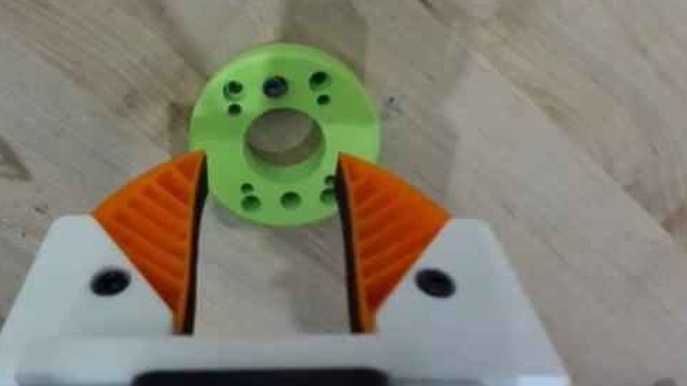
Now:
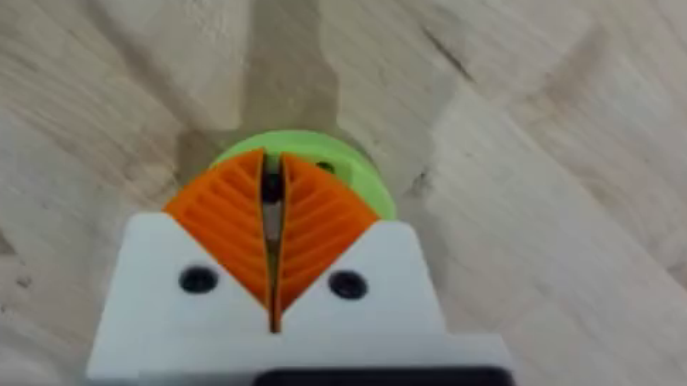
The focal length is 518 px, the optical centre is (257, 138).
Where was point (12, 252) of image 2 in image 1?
[28, 178]
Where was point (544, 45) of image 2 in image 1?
out of view
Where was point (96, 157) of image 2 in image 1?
[102, 87]
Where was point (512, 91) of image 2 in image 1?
[468, 16]
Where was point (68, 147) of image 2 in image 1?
[77, 78]
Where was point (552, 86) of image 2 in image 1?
[503, 12]
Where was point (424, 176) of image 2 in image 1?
[393, 100]
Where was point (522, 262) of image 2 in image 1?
[488, 182]
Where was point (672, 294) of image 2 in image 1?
[631, 212]
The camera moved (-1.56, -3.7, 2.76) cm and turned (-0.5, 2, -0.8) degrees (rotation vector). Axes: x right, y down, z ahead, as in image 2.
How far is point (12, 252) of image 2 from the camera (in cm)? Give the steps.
Same point in image 1: (28, 178)
Lens distortion: small
Corrected for the turn = (28, 178) rotated by (0.5, -2, 0.8) degrees = (6, 171)
Parallax in y = 171 - 252 = -81 px
Pixels from centre = 171 - 138 = 33 px
Depth = (focal length · move down - pixels from centre · move ahead) / parallax = (518 · (-3.7) - 33 · 2.76) / (-81) = (-1916.6 - 91.08) / (-81) = -2007.68 / (-81) = 24.8 cm
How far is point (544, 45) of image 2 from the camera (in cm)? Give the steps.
Same point in image 1: out of view, so can't triangulate
Depth ≈ 20.3 cm
